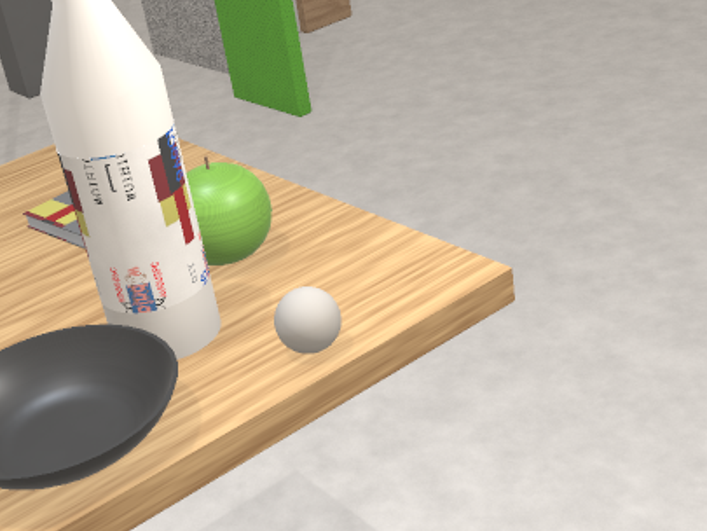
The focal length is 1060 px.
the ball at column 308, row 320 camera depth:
654 millimetres.
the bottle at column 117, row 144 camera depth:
621 millimetres.
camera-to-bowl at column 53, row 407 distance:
658 millimetres.
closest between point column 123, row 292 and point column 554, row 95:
Point column 123, row 292.
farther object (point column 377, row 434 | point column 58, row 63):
Point column 377, row 434.
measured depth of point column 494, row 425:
1694 millimetres.
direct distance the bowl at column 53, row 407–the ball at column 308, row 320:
172 millimetres.
